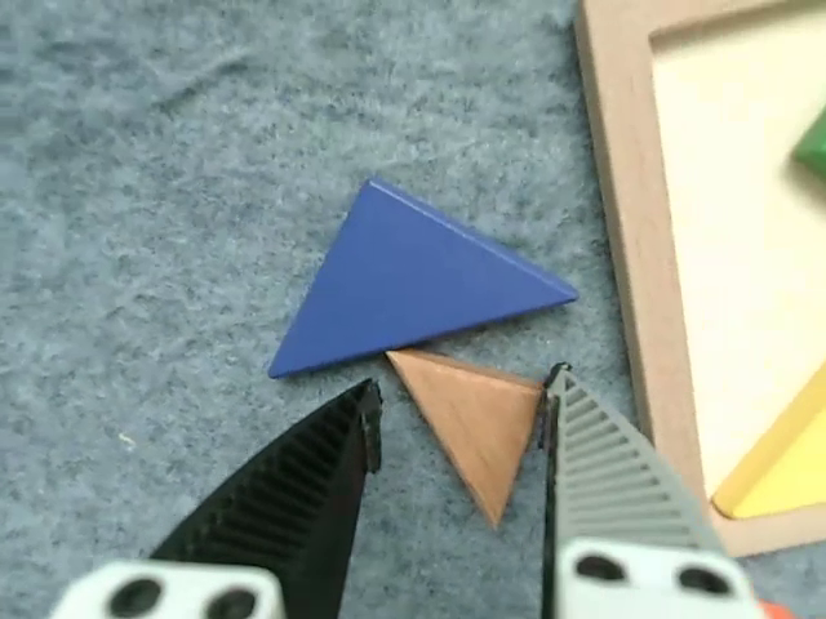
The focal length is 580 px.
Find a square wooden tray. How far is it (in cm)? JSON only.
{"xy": [701, 87], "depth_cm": 11.1}
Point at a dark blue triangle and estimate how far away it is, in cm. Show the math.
Pixel: (405, 277)
Edge pixels: (382, 182), (425, 339)
Size in the image = √((425 - 382)² + (339 - 182)²) = 163 px
True size ≈ 3.2 cm
Depth = focal length · true size / size in the image = 580 · 3.2 / 163 = 11.4 cm
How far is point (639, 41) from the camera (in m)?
0.104
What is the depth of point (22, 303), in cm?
12.8
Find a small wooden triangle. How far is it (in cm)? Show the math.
Pixel: (480, 409)
Edge pixels: (440, 441), (537, 382)
Size in the image = √((537 - 440)² + (441 - 382)²) = 114 px
True size ≈ 2.4 cm
Depth = focal length · true size / size in the image = 580 · 2.4 / 114 = 12.2 cm
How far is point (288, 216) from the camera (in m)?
0.121
